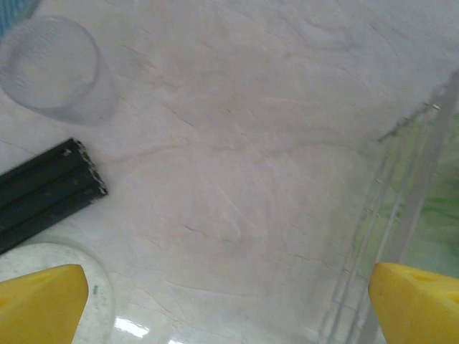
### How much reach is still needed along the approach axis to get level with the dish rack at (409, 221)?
0.074 metres.

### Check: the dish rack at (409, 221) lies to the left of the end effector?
Nope.

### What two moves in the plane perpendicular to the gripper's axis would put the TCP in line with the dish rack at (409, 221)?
0.114 metres to the right, 0.031 metres down.

